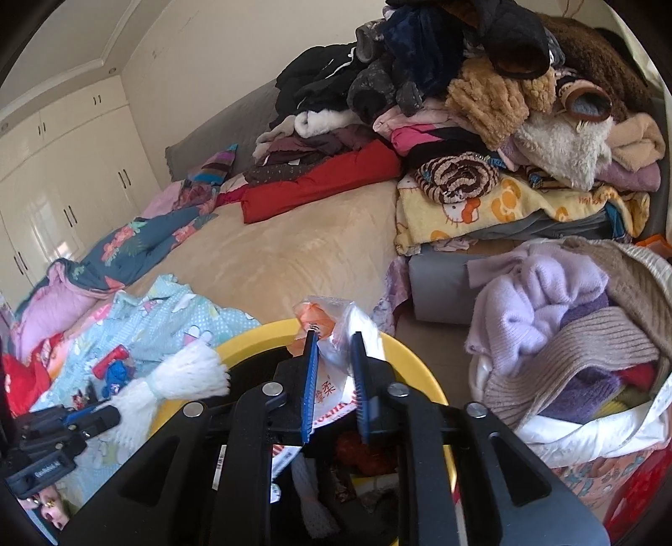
- Find the distance between the bin located at x=260, y=337 and pixel x=389, y=380. I need it in centimetres. Just the number.
= 21
- Between pixel x=126, y=194 and pixel x=485, y=384, which is nearer the lens?
= pixel x=485, y=384
- i need the depth for the bin located at x=260, y=337
I need it in centimetres. Just the number.
= 26
- how far is it pixel x=485, y=384 to pixel x=471, y=379
I need it in centimetres. Just the number.
= 3
- Find the real distance, not the image one, between pixel x=292, y=57 and pixel x=126, y=194. I need it in centimetres. Just the number.
= 239
